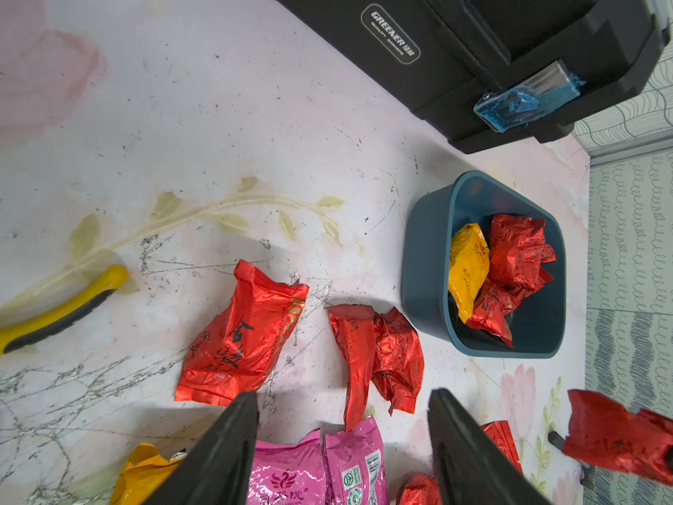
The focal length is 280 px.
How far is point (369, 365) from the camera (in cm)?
22.8
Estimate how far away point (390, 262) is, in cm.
29.5
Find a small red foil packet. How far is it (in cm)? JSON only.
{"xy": [232, 356], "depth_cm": 17.5}
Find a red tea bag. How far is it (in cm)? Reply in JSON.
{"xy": [397, 374], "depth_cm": 25.3}
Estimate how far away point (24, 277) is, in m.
0.151
